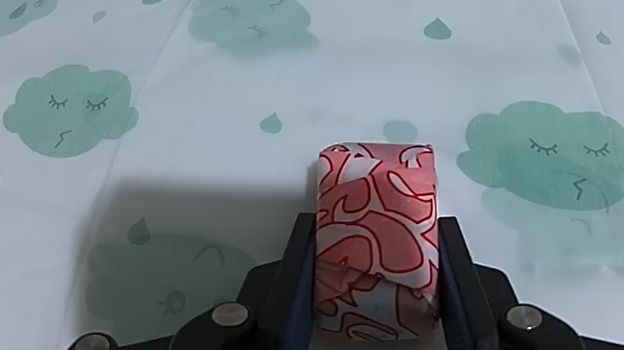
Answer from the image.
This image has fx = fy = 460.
Operator: Between the tablecloth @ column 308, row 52 and the pink-wrapped snack, which is nearer the lens?
Robot: The pink-wrapped snack.
Operator: How far should the jaws open to grab the pink-wrapped snack? Roughly is fine. Say it as you would aloud.
Robot: Twenty-nine millimetres.
